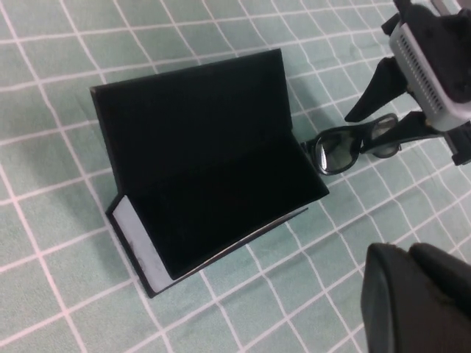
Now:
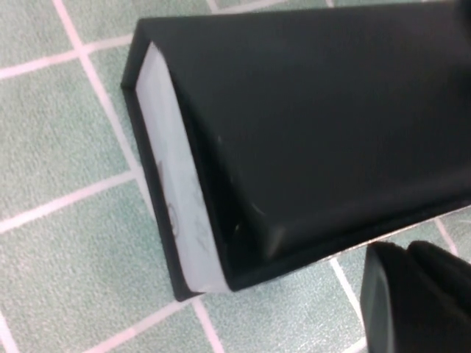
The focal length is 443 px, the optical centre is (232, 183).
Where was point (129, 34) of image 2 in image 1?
[105, 168]
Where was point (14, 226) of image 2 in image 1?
[59, 249]
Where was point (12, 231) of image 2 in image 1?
[58, 250]
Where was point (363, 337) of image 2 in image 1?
[211, 299]
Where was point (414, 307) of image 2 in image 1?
on the gripper
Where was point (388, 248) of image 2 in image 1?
on the gripper
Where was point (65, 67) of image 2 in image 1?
[78, 183]
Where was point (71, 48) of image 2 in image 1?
[81, 175]
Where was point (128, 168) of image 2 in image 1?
[105, 225]
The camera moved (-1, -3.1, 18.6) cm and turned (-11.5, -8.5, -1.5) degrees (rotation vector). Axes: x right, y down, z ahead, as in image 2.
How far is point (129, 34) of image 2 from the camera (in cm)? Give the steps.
Match in image 1: (105, 168)
Lens distortion: small
With the camera's turn undone = (105, 168) rotated by (11.5, 8.5, 1.5) degrees = (173, 76)
Parallax in x = 173 - 129 = 44 px
Pixels from centre = 173 - 232 = -59 px
Depth = (focal length * move right - pixels from centre * move ahead) / parallax = (443 * (-1) - (-59) * 18.6) / 44 = (-443 - (-1097.4)) / 44 = 654.4 / 44 = 14.9 cm
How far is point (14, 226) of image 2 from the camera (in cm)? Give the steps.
Match in image 1: (59, 249)
Lens distortion: small
With the camera's turn undone = (59, 249) rotated by (11.5, 8.5, 1.5) degrees = (132, 155)
Parallax in x = 132 - 14 = 118 px
Pixels from centre = 132 - 232 = -100 px
Depth = (focal length * move right - pixels from centre * move ahead) / parallax = (443 * (-1) - (-100) * 18.6) / 118 = (-443 - (-1860)) / 118 = 1417 / 118 = 12.0 cm
